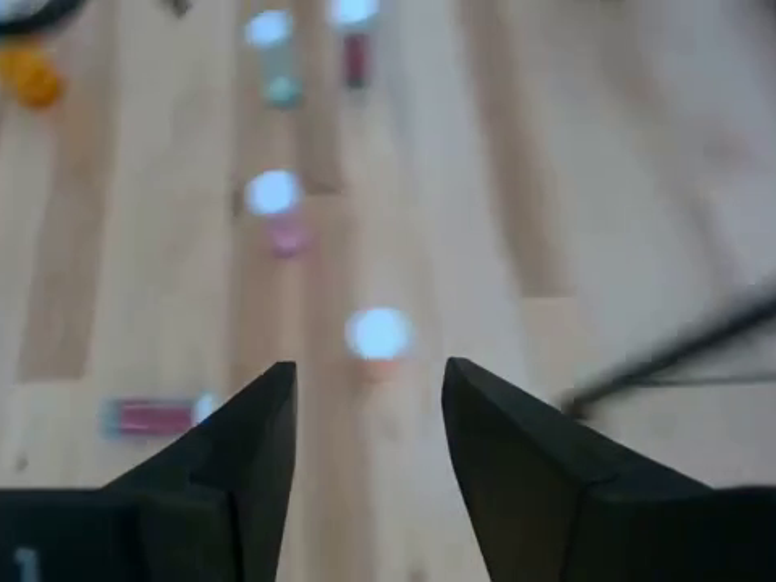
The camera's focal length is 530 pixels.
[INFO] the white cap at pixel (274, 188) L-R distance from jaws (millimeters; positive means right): -37
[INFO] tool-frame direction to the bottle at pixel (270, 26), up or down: up
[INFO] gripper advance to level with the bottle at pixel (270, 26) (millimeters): 272
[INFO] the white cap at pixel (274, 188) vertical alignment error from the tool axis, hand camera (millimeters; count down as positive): -9
